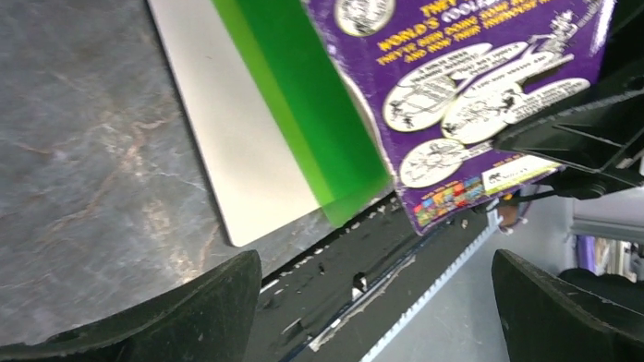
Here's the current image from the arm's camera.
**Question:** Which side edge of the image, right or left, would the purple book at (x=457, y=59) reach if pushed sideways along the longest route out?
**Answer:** left

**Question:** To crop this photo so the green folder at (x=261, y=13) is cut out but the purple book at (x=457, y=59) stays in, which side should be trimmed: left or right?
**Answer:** left

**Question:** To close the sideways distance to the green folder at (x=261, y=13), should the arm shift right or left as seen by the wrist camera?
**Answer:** left

